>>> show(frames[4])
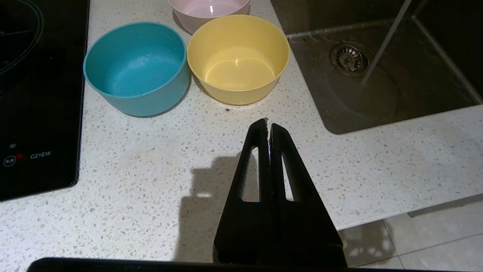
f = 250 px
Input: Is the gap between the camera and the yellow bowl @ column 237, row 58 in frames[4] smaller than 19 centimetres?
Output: Nope.
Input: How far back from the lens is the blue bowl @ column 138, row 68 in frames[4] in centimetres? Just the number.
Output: 33.4
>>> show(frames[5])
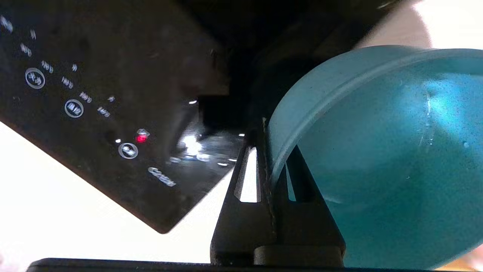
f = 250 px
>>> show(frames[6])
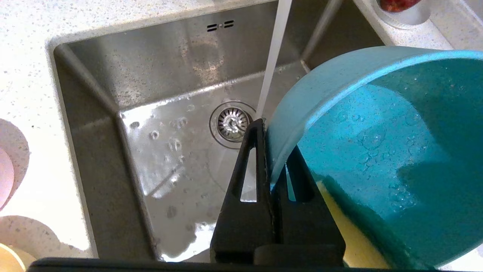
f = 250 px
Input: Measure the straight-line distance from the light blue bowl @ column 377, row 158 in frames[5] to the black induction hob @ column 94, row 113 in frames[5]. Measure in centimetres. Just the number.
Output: 20.5
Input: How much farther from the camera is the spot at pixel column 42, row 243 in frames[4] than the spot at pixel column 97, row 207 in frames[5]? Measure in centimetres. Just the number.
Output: 3.7
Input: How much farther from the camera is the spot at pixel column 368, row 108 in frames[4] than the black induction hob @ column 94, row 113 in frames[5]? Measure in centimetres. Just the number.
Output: 13.7
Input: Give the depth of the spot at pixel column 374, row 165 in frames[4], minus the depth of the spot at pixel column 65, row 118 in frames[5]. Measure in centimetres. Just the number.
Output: 9.7
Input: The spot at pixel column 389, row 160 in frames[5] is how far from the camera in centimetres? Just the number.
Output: 16.5
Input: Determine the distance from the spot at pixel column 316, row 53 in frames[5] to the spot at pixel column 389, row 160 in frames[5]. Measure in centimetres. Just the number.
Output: 9.2
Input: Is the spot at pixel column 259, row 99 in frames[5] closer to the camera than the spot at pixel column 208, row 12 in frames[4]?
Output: Yep.
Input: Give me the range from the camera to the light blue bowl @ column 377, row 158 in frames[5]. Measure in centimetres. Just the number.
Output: 16.6
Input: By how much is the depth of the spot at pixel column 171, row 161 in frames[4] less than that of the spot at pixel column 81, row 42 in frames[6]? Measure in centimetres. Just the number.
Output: 7.0
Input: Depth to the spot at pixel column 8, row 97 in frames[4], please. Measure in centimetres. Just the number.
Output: 31.6
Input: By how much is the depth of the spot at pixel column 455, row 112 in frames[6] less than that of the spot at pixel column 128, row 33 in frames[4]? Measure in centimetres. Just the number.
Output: 14.9
